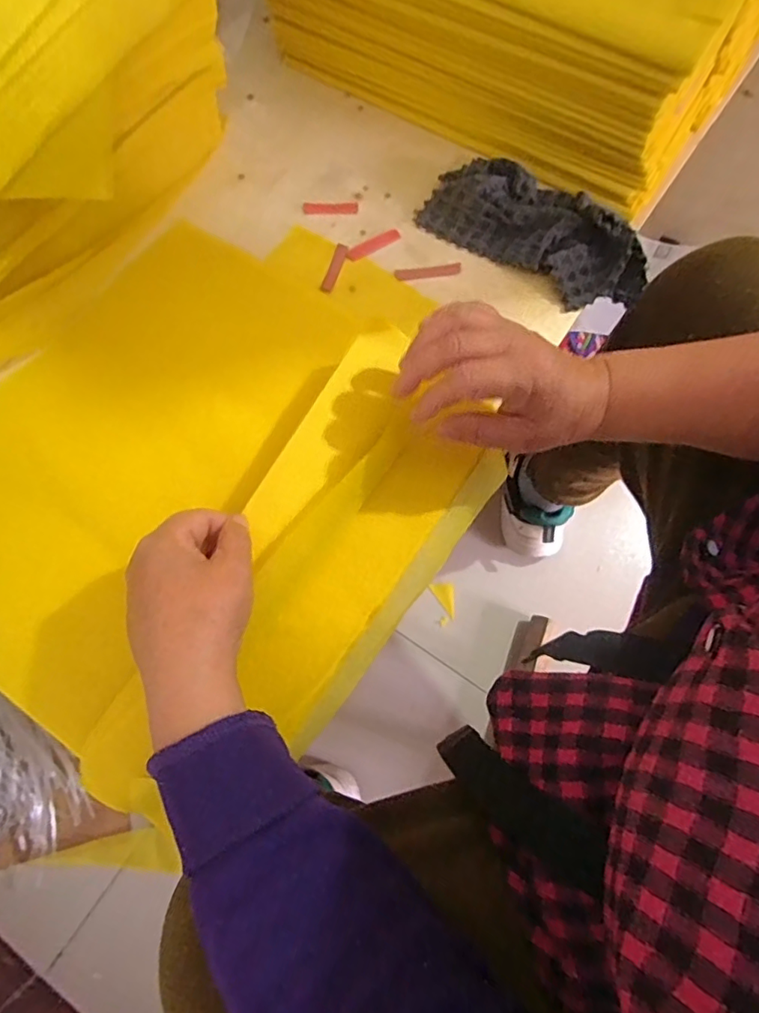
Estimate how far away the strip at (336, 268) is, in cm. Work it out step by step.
Opposite edges: (345, 245), (325, 293)
Actual size ≈ 4.3 cm
Size in the image = √((345 - 325)² + (293 - 245)²) = 52 px
Focal length ≈ 530 px
Depth = focal length · actual size / size in the image = 530 · 4.3 / 52 = 43.8 cm
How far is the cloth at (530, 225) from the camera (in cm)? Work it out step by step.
Opposite edges: (439, 176), (642, 289)
Actual size ≈ 18.8 cm
Size in the image = √((642 - 439)² + (289 - 176)²) = 232 px
Depth = focal length · actual size / size in the image = 530 · 18.8 / 232 = 42.9 cm
